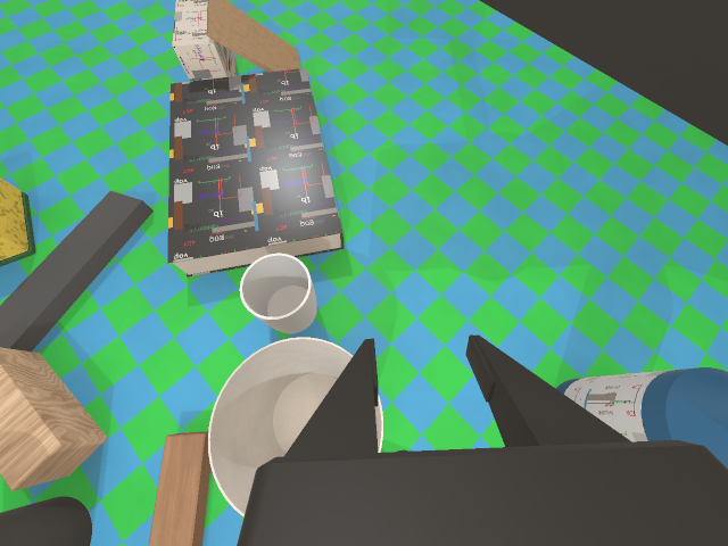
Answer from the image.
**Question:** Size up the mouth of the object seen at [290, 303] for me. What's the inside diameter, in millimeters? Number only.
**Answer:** 45

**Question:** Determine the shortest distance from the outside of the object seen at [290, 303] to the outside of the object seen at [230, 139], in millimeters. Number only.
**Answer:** 25

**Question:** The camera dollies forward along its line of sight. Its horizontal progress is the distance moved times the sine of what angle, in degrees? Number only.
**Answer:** 22

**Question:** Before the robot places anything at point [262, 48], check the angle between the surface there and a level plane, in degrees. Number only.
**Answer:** 40

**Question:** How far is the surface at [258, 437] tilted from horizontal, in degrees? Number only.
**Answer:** 74

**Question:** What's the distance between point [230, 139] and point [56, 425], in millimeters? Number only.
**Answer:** 260

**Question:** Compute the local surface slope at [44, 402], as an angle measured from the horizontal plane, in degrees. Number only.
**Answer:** 90

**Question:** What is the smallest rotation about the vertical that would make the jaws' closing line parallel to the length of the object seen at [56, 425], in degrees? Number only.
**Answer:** 42

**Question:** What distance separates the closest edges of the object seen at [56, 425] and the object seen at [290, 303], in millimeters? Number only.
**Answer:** 138

